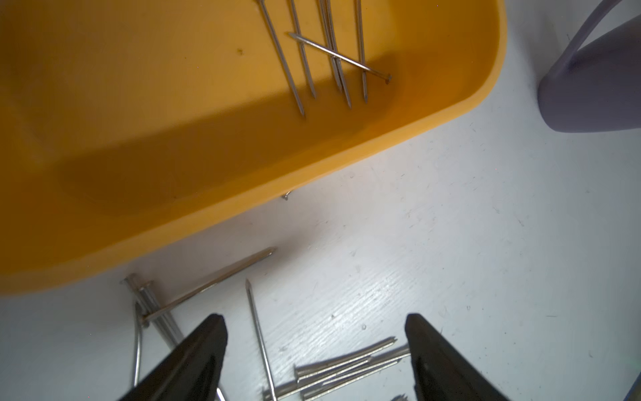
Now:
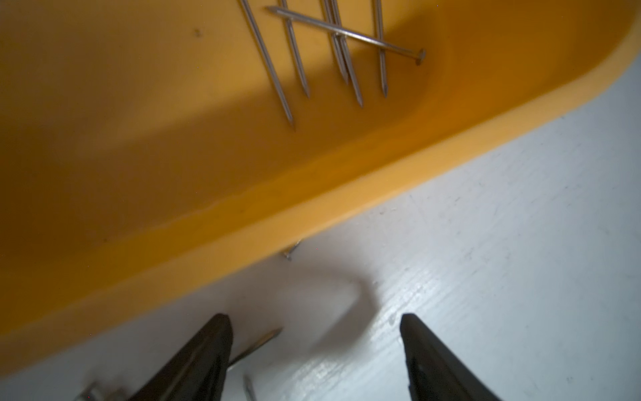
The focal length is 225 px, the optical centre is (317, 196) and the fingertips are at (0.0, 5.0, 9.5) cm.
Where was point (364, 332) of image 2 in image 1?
[333, 258]
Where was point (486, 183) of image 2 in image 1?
[422, 167]
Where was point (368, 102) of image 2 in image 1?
[354, 105]
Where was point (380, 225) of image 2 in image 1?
[350, 185]
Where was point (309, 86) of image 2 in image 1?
[315, 91]
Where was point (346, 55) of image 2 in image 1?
[340, 72]
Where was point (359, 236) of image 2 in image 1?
[335, 191]
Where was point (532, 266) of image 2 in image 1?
[449, 228]
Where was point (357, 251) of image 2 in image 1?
[333, 201]
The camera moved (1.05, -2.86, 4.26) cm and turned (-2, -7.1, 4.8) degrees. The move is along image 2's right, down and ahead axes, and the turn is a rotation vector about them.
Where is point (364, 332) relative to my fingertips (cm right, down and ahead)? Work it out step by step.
Same point in image 1: (333, 258)
Lens distortion: small
Without the rotation = (333, 258) rotated by (2, 7.1, -4.8) degrees = (366, 248)
Parallax in y = 248 - 332 = -84 px
Pixels from centre = 248 - 196 = 52 px
Depth = (focal length * move down - pixels from centre * move ahead) / parallax = (225 * (-2.86) - 52 * 4.26) / (-84) = (-643.5 - 221.52) / (-84) = -865.02 / (-84) = 10.3 cm
Right of the camera ≈ 2.2 cm
Down from the camera ≈ 5.8 cm
From the fingertips = (right, down, depth) - fingertips = (2.2, 5.8, 10.3) - (0.0, 5.0, 9.5) = (2.2, 0.8, 0.8) cm
Between the fingers? maybe
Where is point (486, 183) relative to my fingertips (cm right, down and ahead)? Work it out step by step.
Same point in image 1: (422, 167)
Lens distortion: small
Without the rotation = (422, 167) rotated by (2, 7.1, -4.8) degrees = (456, 146)
Parallax in y = 146 - 183 = -37 px
Pixels from centre = 146 - 196 = -50 px
Depth = (focal length * move down - pixels from centre * move ahead) / parallax = (225 * (-2.86) - (-50) * 4.26) / (-37) = (-643.5 - (-213)) / (-37) = -430.5 / (-37) = 11.6 cm
Right of the camera = (x - centre x) * depth / focal length = (486 - 317) * 11.6 / 225 = 8.7 cm
Down from the camera = (y - centre y) * depth / focal length = (183 - 196) * 11.6 / 225 = -0.7 cm
From the fingertips = (right, down, depth) - fingertips = (8.7, -0.7, 11.6) - (0.0, 5.0, 9.5) = (8.7, -5.7, 2.1) cm
Between the fingers? no
